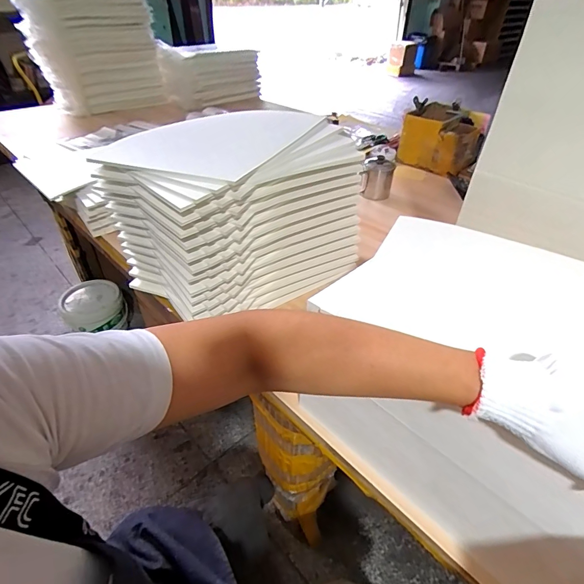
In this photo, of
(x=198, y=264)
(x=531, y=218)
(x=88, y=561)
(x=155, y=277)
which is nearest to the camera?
(x=88, y=561)

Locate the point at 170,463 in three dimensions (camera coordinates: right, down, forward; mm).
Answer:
(-437, 615, 1337)

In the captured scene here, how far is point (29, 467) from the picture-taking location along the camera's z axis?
21.6 centimetres

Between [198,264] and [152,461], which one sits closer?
[198,264]

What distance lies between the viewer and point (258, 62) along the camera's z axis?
1.858 m

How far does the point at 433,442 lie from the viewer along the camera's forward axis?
37.5 centimetres

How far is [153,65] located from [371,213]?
1433mm

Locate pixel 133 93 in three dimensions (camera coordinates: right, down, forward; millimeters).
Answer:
(-780, -976, 1833)

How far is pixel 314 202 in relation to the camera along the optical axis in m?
0.660

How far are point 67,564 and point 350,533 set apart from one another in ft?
3.870

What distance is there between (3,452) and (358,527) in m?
1.254

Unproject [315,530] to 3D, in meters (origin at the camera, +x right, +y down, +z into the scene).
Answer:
(0.064, 0.660, 1.031)

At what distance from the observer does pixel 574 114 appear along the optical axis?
21.50 inches

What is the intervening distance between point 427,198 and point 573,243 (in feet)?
1.975

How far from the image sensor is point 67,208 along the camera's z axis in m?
1.013

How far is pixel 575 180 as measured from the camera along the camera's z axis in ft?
1.888

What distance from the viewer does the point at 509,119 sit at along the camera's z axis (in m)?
0.586

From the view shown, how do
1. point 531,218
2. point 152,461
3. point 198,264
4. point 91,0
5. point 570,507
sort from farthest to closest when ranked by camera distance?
point 91,0, point 152,461, point 531,218, point 198,264, point 570,507

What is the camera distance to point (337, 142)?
2.270 feet

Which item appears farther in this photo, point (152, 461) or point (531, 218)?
point (152, 461)

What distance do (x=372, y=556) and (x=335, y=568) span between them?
0.120 metres

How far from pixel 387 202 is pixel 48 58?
1.653 metres

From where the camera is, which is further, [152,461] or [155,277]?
[152,461]
